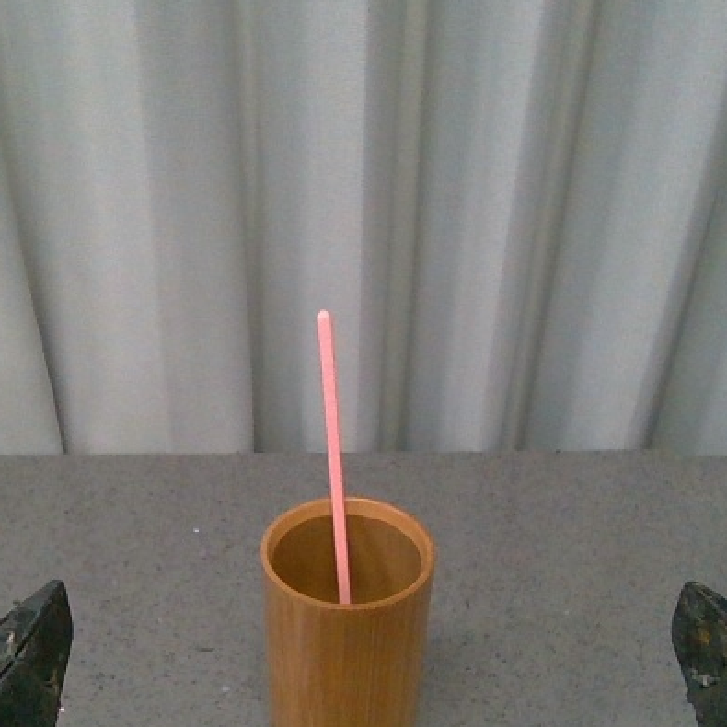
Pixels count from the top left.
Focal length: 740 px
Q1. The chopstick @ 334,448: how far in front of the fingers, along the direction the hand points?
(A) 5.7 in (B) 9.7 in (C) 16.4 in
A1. B

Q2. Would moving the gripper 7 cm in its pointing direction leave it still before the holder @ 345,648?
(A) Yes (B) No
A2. A

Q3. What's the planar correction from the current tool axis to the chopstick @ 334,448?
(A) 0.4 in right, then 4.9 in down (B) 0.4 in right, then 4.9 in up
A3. A

